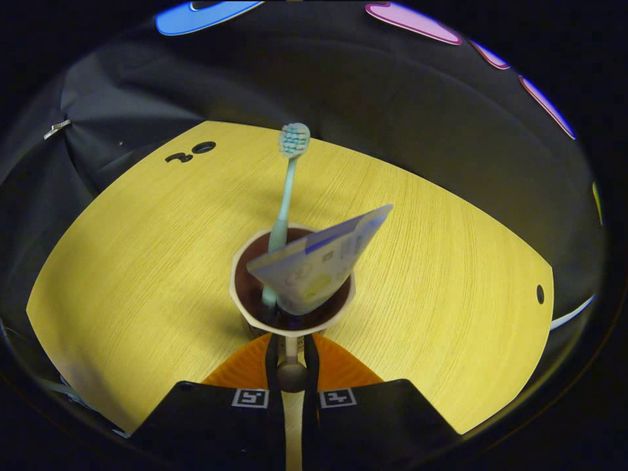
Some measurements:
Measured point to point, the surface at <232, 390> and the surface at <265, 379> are 2cm apart.
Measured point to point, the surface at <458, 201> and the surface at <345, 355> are 40cm apart.
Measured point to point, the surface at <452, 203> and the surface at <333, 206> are 25cm apart.
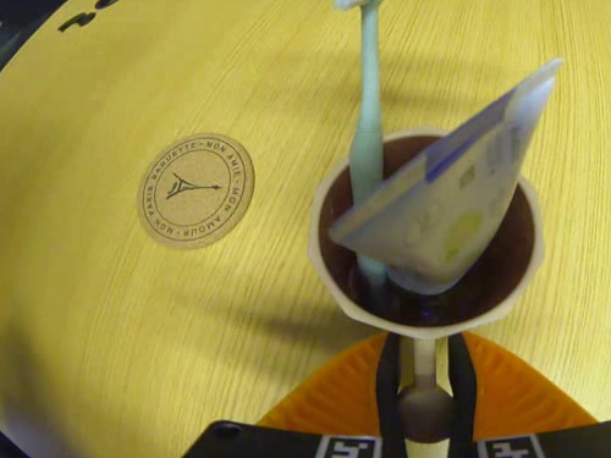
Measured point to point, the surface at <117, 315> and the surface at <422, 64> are 30cm apart.
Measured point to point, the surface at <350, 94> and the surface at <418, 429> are 24cm apart.
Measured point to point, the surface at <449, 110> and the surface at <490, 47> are 8cm apart.
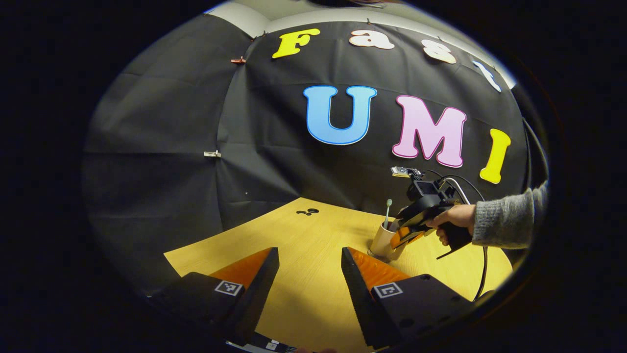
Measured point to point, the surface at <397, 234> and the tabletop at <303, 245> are 29cm apart.
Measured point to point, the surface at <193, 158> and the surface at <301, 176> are 57cm apart.
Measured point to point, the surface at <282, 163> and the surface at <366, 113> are 50cm apart.
